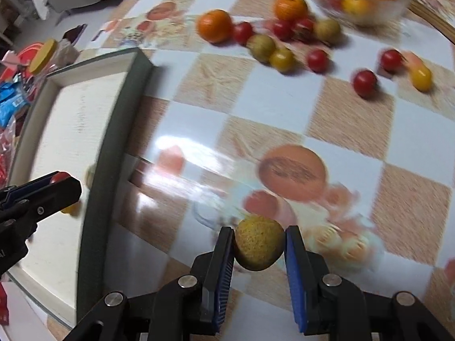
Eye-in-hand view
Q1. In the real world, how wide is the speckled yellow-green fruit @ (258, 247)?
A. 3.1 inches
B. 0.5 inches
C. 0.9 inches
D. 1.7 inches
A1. C

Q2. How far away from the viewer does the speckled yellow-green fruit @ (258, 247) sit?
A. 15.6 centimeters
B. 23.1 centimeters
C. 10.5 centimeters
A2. C

